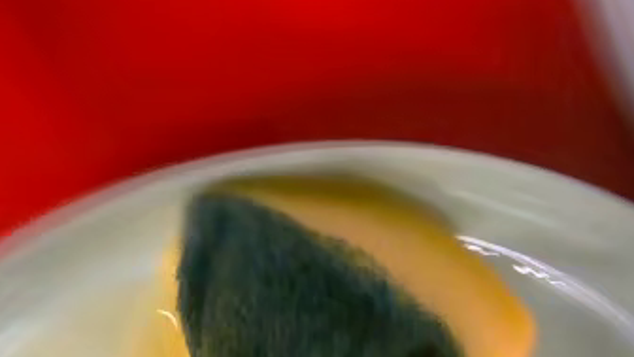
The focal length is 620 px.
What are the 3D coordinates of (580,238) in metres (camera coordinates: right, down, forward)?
(0.046, 0.011, 0.114)

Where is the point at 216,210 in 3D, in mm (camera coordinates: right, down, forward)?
(-17, 5, 98)

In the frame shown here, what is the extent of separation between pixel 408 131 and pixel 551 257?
0.034 metres

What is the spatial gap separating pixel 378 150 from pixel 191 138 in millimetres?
32

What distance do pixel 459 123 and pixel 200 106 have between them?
0.047m

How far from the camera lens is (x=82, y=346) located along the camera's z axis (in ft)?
0.329

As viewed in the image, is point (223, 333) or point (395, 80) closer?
point (223, 333)

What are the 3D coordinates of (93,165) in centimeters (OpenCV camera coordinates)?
(-3.8, -0.2, 10.2)

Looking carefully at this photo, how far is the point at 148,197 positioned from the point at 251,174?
1.8 cm

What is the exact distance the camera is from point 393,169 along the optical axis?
10.7 centimetres

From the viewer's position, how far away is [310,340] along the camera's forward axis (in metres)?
0.095

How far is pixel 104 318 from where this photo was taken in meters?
0.101

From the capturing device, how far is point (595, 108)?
0.394 feet

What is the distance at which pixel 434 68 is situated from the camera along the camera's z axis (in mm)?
114

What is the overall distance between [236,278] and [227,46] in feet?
0.134

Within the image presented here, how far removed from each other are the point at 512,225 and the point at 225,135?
0.053 m

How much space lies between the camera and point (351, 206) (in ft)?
0.348

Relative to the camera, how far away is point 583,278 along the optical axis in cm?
11.5

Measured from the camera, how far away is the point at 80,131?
0.102 m

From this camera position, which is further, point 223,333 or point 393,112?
point 393,112
